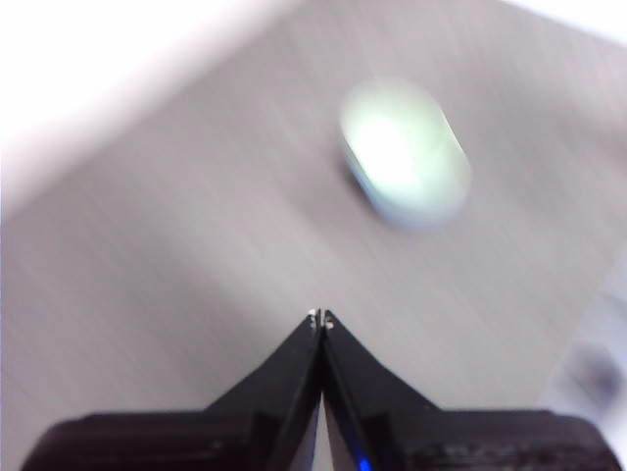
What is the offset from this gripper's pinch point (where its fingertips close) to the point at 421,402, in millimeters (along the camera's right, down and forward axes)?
(19, 3, -51)

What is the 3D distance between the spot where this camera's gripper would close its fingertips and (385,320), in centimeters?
42.9

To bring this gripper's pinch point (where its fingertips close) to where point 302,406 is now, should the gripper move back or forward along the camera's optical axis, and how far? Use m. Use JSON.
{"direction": "back", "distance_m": 0.038}

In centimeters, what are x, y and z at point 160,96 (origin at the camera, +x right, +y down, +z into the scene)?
(-28.5, -24.8, 79.3)

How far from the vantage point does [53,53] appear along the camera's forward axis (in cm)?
65.4

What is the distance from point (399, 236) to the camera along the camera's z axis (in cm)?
61.2

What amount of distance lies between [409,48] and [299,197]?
1.260 ft

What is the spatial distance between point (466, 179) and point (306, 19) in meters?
0.47

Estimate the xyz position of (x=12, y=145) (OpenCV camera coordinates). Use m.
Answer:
(-0.473, -0.139, 0.684)

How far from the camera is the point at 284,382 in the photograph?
0.09m

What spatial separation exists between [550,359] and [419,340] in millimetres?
145

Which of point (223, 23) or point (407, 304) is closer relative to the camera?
point (407, 304)

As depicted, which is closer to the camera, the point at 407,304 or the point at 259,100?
the point at 407,304

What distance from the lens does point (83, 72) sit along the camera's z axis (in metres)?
0.71

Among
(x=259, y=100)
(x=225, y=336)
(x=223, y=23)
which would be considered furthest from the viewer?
(x=223, y=23)

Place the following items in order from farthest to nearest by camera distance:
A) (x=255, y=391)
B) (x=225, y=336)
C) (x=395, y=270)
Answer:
(x=395, y=270) > (x=225, y=336) > (x=255, y=391)

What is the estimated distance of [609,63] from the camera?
77.7 cm

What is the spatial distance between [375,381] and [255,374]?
25 mm

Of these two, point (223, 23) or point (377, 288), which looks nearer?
point (377, 288)

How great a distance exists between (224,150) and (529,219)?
18.52 inches

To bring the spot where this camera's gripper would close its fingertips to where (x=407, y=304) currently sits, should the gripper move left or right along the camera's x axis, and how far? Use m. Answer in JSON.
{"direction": "right", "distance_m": 0.108}

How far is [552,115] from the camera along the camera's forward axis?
2.370ft

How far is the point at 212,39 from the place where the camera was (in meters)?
0.86

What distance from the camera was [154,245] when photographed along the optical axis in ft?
2.07

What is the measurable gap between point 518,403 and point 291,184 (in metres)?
0.41

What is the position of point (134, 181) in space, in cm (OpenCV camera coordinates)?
(-29.2, -8.7, 70.1)

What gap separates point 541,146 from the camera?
68.9 cm
